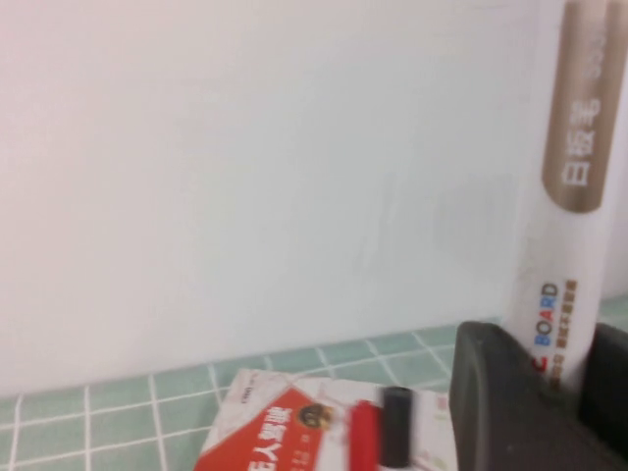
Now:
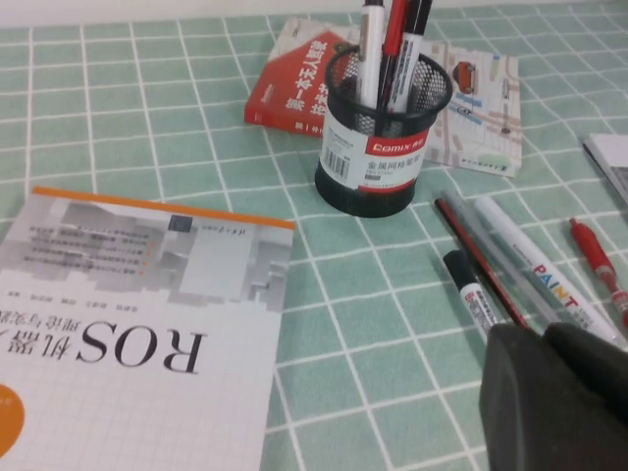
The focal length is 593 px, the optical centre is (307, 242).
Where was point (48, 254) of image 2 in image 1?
out of view
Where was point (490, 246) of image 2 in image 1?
out of view
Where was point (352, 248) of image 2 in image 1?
out of view
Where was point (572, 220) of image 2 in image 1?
out of view
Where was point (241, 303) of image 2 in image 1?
out of view
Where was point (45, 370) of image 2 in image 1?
out of view
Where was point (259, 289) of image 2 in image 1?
out of view
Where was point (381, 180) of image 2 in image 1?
out of view
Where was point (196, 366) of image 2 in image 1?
out of view
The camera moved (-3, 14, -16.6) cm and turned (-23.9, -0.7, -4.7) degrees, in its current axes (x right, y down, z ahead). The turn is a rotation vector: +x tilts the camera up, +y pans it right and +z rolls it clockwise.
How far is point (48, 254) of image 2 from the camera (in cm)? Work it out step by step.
Match in image 1: out of view, so can't triangulate
Estimated depth ≈ 39.4 cm
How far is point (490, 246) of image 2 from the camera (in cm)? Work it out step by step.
Match in image 1: out of view, so can't triangulate
Estimated depth ≈ 45.3 cm
